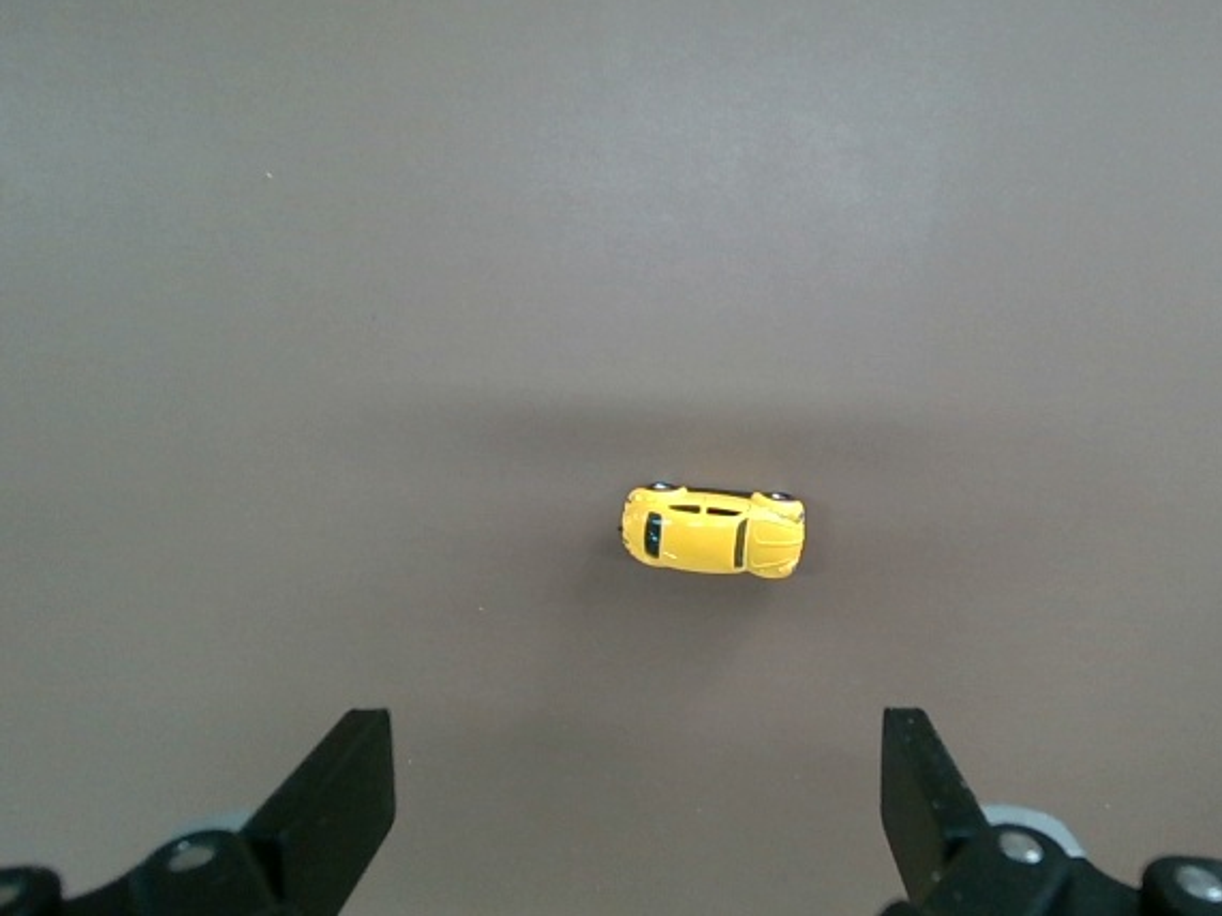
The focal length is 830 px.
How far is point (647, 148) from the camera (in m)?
0.467
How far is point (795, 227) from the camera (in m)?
0.471
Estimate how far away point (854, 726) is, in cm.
51.5
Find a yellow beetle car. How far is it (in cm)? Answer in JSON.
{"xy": [681, 529], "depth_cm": 46.1}
